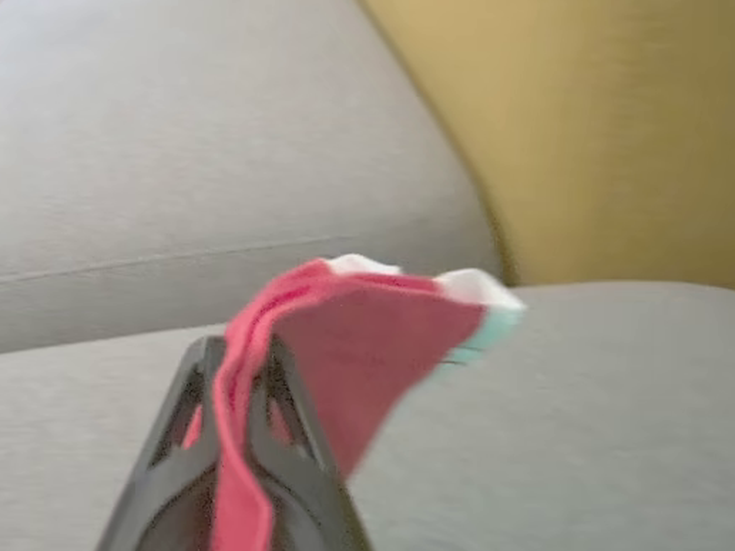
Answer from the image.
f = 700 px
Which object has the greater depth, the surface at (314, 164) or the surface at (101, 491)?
the surface at (314, 164)
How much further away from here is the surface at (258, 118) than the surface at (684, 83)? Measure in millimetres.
158 millimetres
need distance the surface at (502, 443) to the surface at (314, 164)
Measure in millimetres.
289 millimetres
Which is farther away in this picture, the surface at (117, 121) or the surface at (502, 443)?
the surface at (117, 121)
